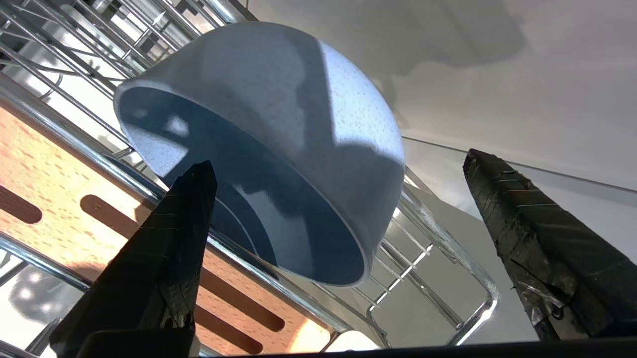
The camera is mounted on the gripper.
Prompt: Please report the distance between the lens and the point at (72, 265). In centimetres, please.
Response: The depth is 15.6 centimetres.

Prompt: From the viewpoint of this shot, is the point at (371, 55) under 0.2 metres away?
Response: nope

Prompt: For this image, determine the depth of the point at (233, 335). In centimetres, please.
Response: Roughly 18.1 centimetres.

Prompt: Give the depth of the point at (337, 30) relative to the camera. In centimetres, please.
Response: Approximately 30.7 centimetres.

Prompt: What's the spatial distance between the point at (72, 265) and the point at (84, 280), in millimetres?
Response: About 9 millimetres.

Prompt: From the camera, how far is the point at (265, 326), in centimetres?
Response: 18.7 centimetres.

